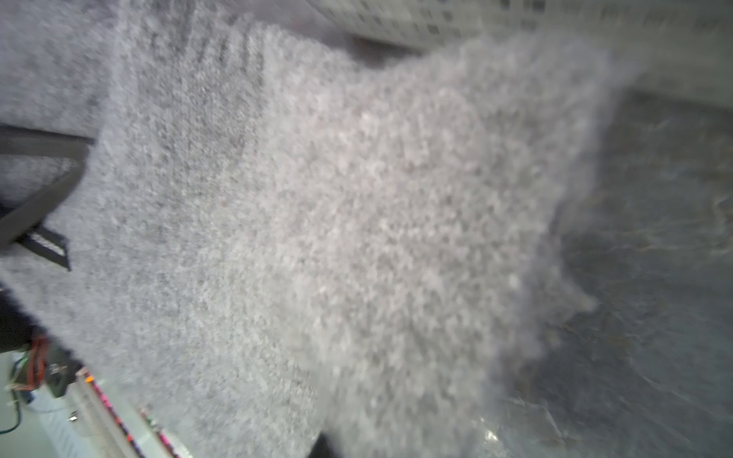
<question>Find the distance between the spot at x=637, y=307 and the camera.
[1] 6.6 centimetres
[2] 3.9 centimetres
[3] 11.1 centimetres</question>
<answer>3</answer>
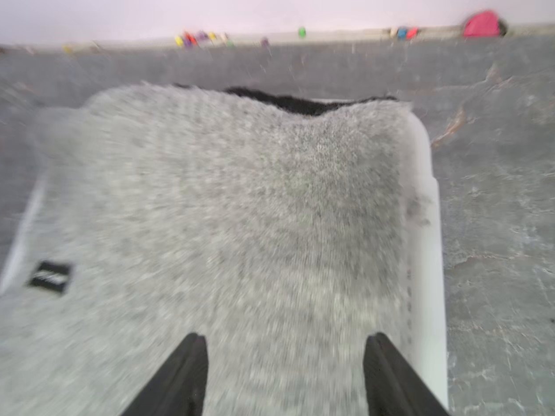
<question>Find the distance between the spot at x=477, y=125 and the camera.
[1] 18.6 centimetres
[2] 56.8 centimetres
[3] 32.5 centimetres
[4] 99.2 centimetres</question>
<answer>3</answer>
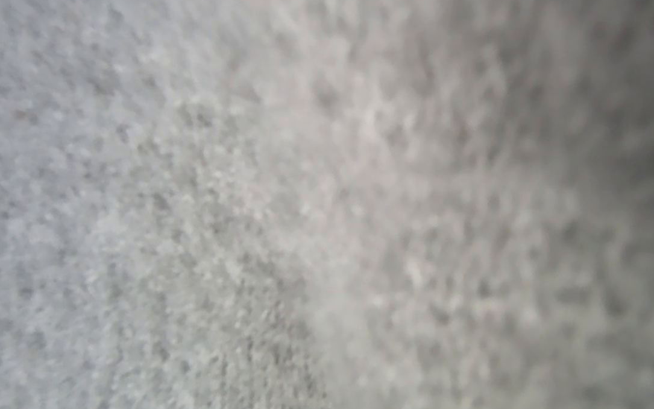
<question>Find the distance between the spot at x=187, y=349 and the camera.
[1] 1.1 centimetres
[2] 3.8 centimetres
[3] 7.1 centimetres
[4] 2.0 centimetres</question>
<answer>3</answer>
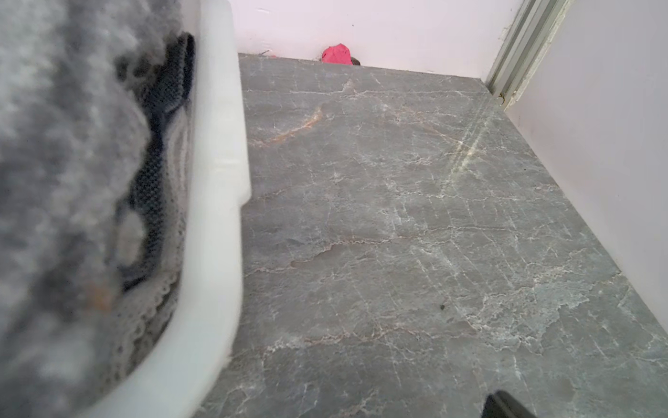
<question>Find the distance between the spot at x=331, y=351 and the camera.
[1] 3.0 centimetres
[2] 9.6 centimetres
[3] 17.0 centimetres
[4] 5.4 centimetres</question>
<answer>3</answer>
